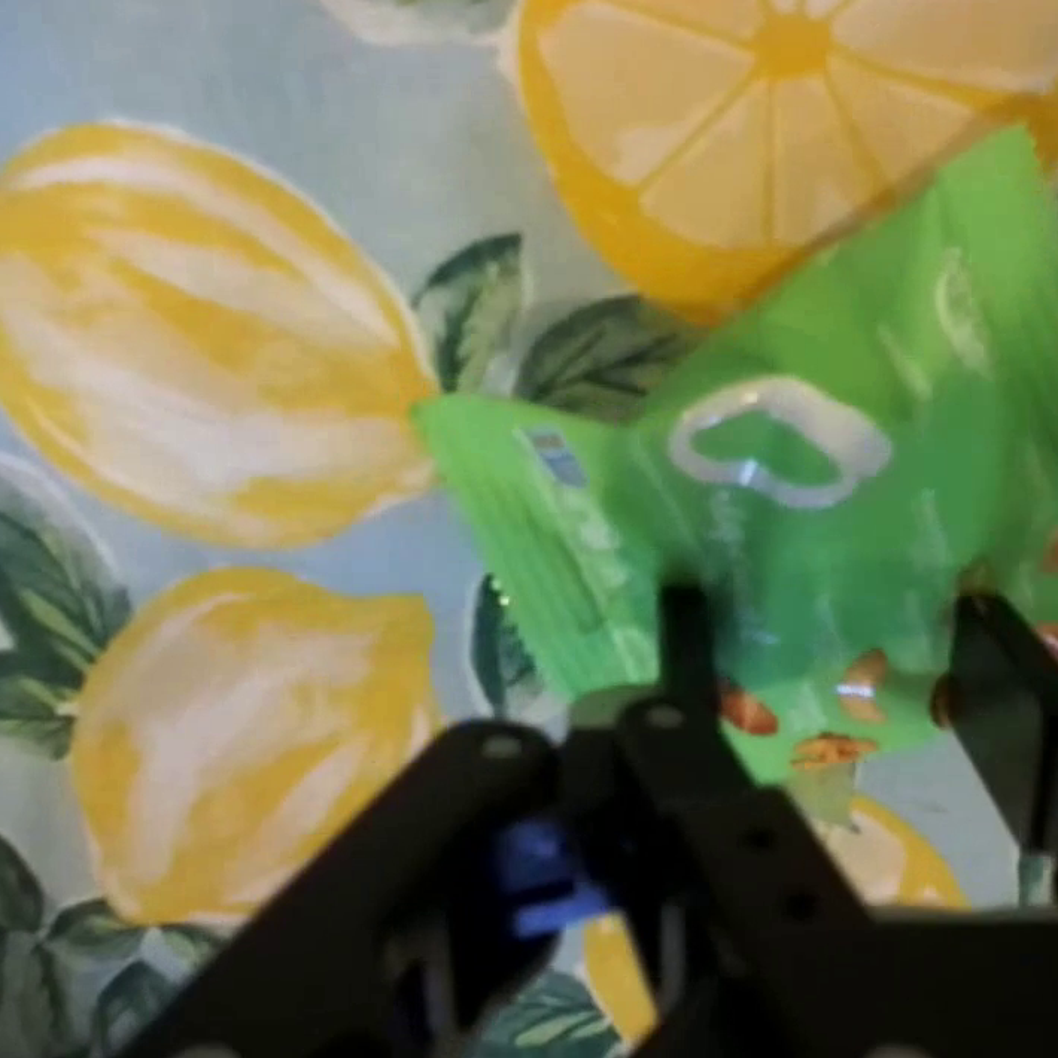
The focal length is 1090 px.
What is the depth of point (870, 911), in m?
0.09
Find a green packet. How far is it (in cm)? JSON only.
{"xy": [885, 449], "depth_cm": 14.9}
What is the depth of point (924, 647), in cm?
16.2
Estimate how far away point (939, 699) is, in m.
0.17
